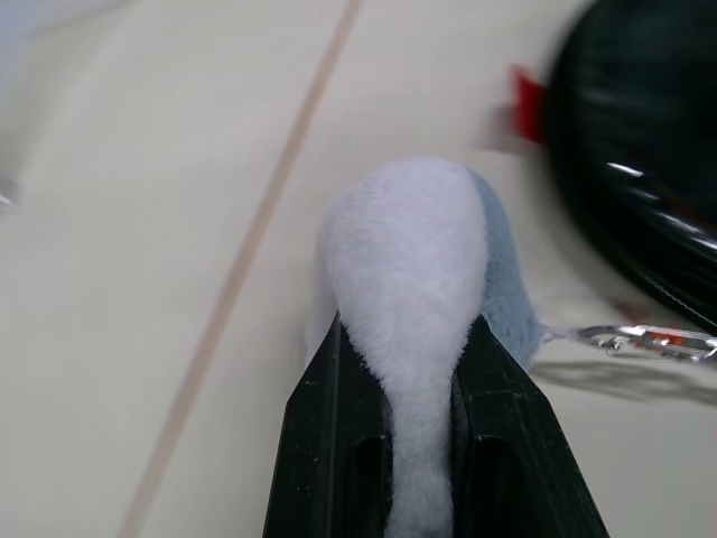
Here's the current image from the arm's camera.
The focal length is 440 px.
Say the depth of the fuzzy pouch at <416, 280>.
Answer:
about 2.8in
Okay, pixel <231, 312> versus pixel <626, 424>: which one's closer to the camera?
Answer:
pixel <626, 424>
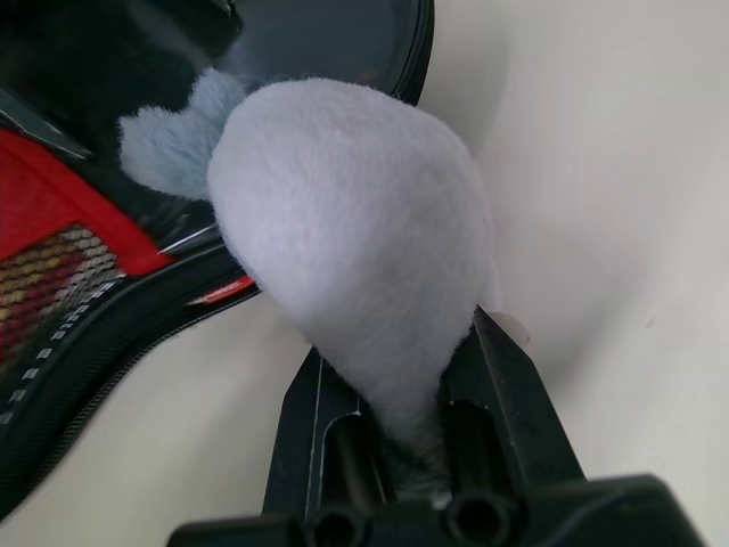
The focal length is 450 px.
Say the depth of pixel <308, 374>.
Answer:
about 2.7in
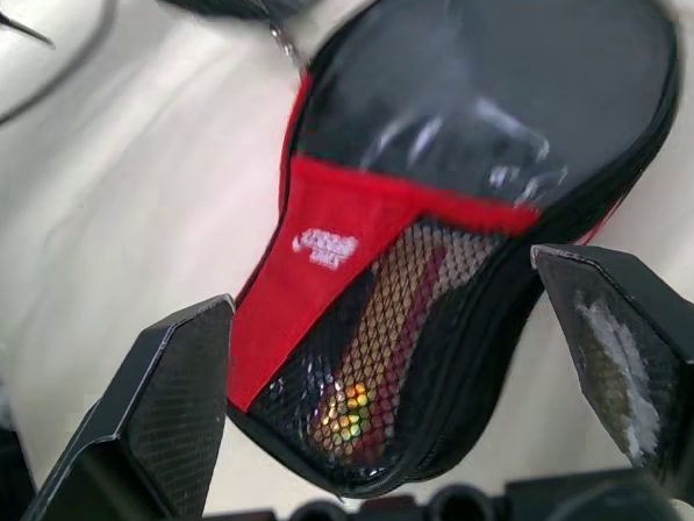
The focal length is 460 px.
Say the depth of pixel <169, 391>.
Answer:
about 2.8in
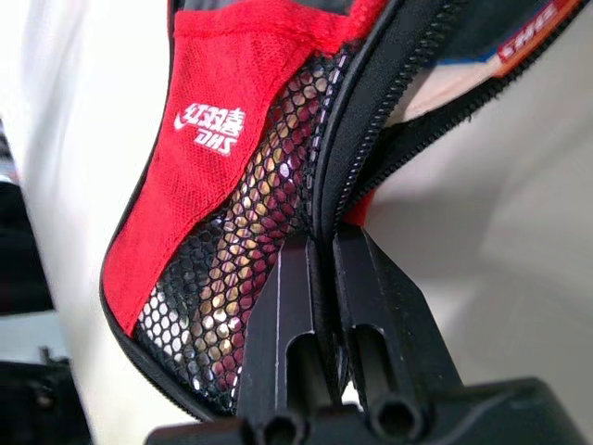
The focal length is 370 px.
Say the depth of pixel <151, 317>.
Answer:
about 4.8in
